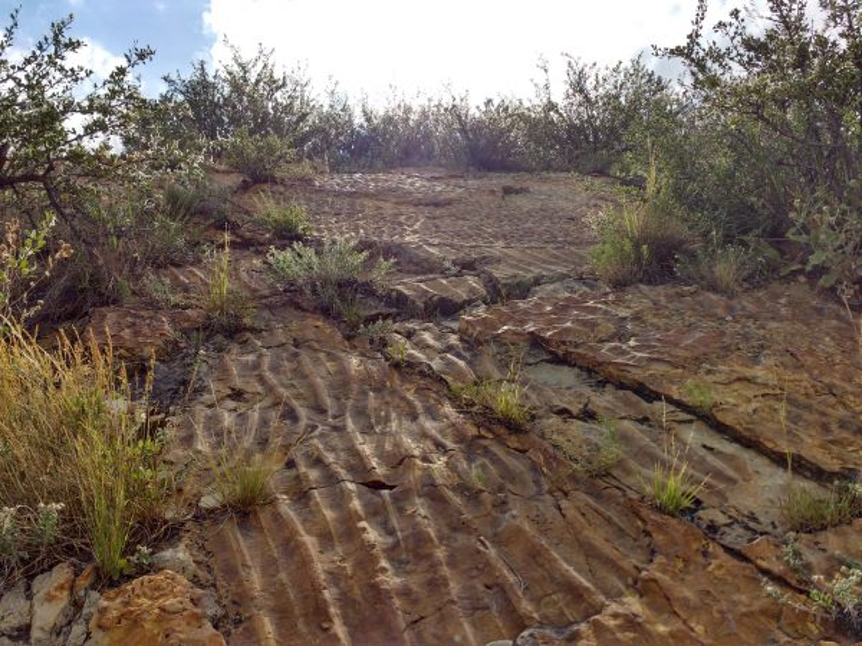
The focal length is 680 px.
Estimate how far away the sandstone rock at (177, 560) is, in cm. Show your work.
Endpoints: (152, 556), (197, 570)
True size ≈ 15.5 cm
Size in the image = √((197 - 152)² + (570 - 556)²) = 47 px
Distance from the camera = focal length × true size / size in the image = 680 × 15.5 / 47 = 224.3 cm
